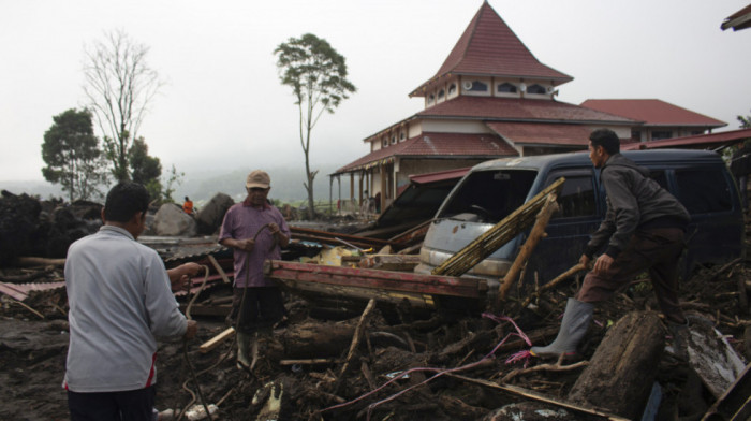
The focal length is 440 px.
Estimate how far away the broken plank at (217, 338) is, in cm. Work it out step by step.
Endpoints: (199, 351), (234, 329)
Physical size ≈ 41.7 cm
Apparent size = √((234 − 199)² + (351 − 329)²) = 41 px
Distance = focal length × physical size ÷ apparent size = 440 × 41.7 ÷ 41 = 447.5 cm
